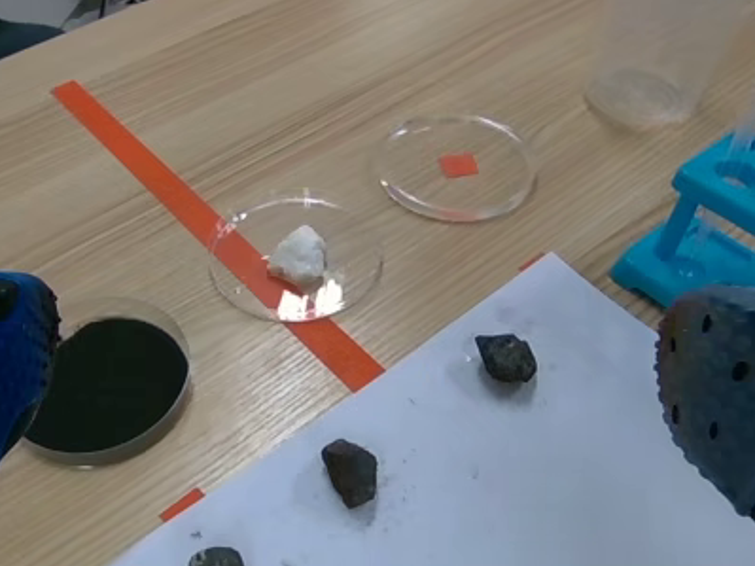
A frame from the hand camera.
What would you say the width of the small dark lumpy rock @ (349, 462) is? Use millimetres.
That'd be about 20mm.

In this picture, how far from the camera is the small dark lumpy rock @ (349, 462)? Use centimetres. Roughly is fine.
Looks like 30cm.

